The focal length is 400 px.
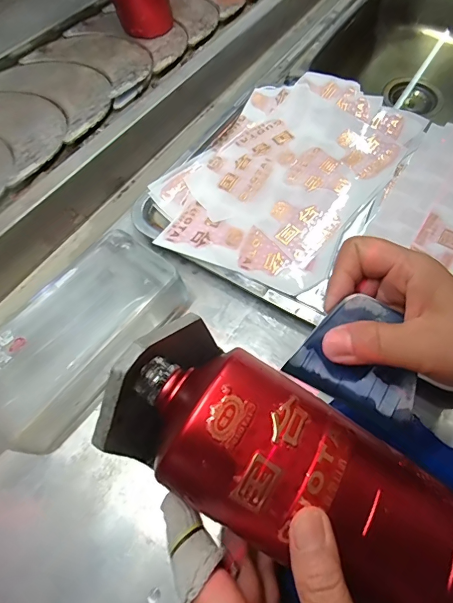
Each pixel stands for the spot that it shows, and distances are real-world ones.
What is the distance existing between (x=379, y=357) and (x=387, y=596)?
0.126 meters

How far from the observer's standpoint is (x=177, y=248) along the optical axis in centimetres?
40.7

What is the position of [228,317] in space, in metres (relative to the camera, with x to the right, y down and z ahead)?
(0.007, 0.011, 0.394)

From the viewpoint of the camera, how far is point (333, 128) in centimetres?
46.4

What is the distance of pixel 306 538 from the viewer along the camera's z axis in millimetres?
200

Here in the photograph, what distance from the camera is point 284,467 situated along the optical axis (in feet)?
0.692

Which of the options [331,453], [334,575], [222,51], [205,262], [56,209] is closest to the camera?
[334,575]

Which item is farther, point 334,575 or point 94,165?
point 94,165

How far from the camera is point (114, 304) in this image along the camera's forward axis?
367mm

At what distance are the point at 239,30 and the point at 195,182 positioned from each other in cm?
28.7

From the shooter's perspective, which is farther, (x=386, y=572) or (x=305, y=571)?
(x=386, y=572)

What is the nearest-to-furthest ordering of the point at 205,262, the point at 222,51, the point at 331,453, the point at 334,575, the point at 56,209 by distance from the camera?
1. the point at 334,575
2. the point at 331,453
3. the point at 205,262
4. the point at 56,209
5. the point at 222,51

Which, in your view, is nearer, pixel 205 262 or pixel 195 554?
pixel 195 554

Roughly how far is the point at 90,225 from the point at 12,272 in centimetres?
9.4

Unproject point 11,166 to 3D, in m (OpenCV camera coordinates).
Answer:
(-0.232, -0.158, 0.473)

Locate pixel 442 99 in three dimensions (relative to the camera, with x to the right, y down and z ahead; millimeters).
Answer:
(359, -336, 559)

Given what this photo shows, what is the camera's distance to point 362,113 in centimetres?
45.2

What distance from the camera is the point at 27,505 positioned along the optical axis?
0.355 metres

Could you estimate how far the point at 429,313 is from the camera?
0.675 ft

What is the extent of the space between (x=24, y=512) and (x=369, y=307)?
11.68 inches

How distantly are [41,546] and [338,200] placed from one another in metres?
0.387

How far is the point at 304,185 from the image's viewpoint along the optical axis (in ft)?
1.436

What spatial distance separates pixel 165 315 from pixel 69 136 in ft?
0.839
